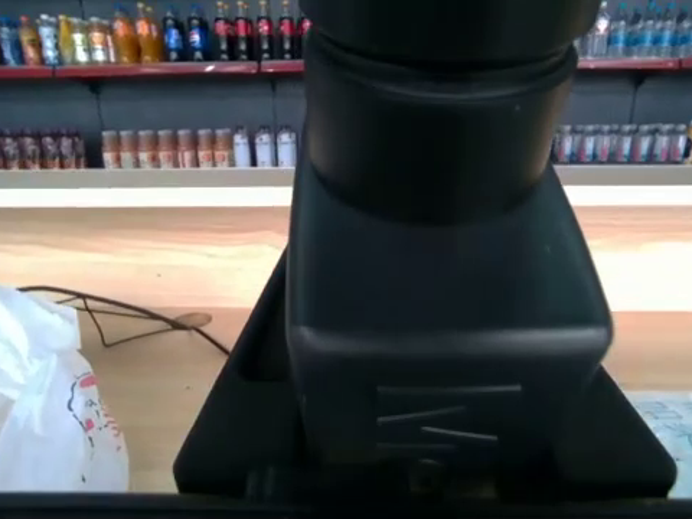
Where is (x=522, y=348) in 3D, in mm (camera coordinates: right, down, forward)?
(20, 10, 53)

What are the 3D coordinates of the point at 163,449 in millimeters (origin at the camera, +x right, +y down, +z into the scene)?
(-138, 144, 360)

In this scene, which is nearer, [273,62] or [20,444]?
[20,444]

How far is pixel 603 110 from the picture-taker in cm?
170.4

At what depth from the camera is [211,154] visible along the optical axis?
1.699 metres

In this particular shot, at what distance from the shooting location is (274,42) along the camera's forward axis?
1.620 metres

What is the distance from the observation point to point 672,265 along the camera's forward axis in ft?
1.609

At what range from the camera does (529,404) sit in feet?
0.195

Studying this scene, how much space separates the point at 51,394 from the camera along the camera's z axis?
0.897ft

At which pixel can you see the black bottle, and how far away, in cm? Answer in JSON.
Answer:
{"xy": [264, 32], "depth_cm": 160.7}

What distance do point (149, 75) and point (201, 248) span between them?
4.541 ft

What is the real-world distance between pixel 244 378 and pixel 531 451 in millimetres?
47

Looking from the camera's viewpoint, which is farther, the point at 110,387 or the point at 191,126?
the point at 191,126

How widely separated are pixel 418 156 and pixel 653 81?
82.17 inches

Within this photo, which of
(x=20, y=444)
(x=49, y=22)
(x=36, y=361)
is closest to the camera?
(x=20, y=444)

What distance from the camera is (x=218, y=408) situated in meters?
0.075

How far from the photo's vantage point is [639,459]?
6.7 cm

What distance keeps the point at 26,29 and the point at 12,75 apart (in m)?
0.152
